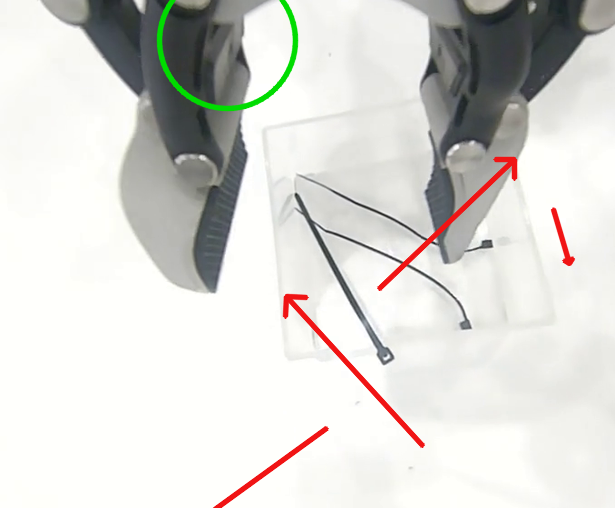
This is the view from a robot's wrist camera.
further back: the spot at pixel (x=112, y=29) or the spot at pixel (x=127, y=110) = The spot at pixel (x=127, y=110)
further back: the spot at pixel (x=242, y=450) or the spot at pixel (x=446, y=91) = The spot at pixel (x=242, y=450)
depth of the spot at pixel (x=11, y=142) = 9.3 inches
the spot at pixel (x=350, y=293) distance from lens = 7.2 inches
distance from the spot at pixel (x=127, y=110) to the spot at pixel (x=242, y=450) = 7.3 inches
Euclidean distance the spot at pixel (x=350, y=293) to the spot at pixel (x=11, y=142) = 8.1 inches
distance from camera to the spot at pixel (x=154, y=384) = 7.5 inches
